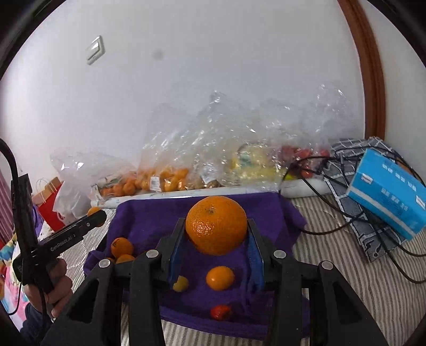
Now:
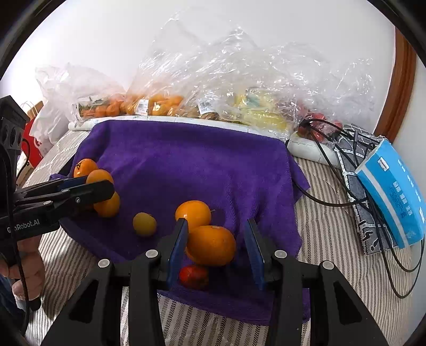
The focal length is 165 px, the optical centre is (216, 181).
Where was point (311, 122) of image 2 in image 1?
[298, 163]
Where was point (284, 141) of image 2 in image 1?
[276, 191]
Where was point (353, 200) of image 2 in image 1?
[349, 219]
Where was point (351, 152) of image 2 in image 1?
[340, 174]
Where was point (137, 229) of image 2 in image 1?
[174, 287]
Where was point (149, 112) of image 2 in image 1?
[162, 188]
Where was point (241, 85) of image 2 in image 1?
[232, 148]
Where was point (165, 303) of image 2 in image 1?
[203, 336]
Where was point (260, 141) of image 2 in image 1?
[257, 198]
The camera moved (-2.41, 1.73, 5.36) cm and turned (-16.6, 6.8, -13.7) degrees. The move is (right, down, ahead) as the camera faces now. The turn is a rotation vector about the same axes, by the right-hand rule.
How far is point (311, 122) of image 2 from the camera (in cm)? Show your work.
Match in image 1: (298, 163)
Lens distortion: too large to triangulate
Estimated depth ≈ 22.7 cm
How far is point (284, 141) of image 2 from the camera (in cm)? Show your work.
Match in image 1: (276, 191)
Lens distortion: too large to triangulate
Estimated depth ≈ 21.1 cm
